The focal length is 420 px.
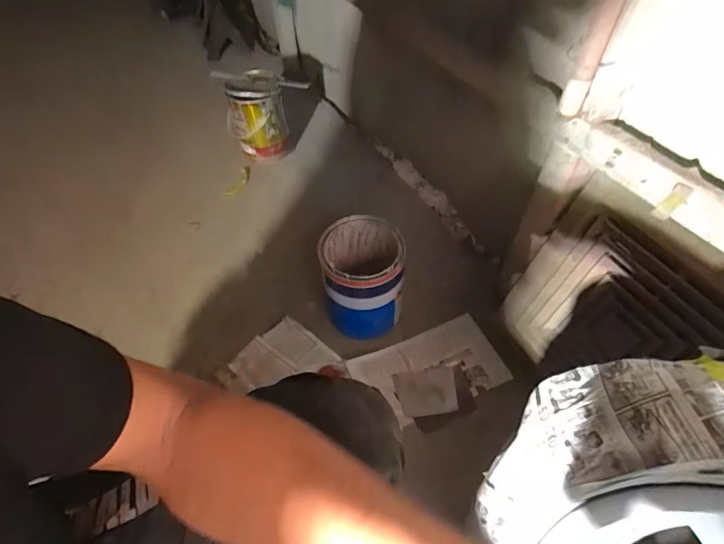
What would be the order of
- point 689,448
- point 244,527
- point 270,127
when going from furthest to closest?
point 270,127, point 689,448, point 244,527

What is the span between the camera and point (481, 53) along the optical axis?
3.866ft

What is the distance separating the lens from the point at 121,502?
1.066 feet

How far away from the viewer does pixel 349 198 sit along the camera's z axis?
48.03 inches

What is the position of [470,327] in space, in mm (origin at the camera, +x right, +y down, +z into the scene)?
(225, 116, 867)

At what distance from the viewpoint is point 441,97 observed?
4.254 feet

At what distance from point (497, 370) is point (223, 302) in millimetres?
591

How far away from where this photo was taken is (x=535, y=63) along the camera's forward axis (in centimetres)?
70.9

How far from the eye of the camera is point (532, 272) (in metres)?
0.741

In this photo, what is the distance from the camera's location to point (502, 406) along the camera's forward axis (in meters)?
0.766

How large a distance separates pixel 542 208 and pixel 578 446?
17.19 inches

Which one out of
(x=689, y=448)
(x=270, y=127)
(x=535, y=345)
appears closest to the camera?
(x=689, y=448)

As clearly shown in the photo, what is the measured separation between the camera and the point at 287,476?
0.242 meters

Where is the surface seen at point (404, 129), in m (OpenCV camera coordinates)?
(0.139, -0.466, 1.358)

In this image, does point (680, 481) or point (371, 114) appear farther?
point (371, 114)

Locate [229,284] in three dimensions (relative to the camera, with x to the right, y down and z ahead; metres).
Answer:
(-0.298, 0.027, 0.936)

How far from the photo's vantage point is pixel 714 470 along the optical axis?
1.049ft

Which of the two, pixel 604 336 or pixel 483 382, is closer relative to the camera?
pixel 604 336

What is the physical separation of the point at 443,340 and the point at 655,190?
46.1cm

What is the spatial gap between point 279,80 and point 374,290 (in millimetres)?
711

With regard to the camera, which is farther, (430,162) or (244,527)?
(430,162)

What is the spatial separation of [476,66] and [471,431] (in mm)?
998

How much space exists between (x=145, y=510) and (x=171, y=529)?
2.7cm
